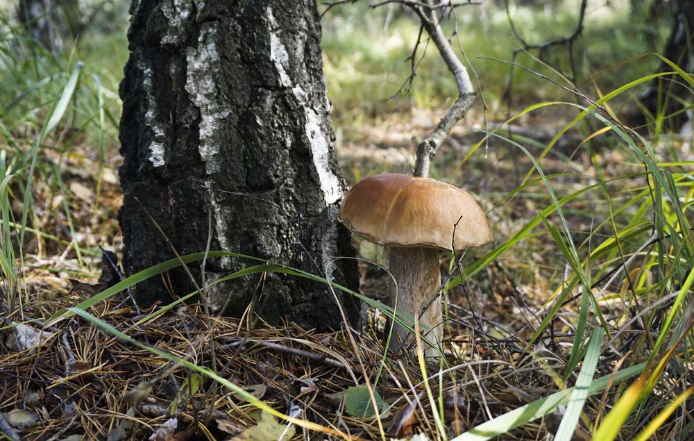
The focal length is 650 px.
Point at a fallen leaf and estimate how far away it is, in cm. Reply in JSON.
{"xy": [26, 337], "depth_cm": 53.4}
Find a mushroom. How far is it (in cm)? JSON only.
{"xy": [415, 238], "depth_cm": 51.6}
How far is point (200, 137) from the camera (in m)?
0.57
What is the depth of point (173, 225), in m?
0.59
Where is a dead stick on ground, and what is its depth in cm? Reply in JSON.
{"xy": [293, 353], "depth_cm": 54.5}
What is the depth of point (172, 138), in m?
0.58
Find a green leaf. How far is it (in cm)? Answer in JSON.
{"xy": [363, 403], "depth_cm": 48.5}
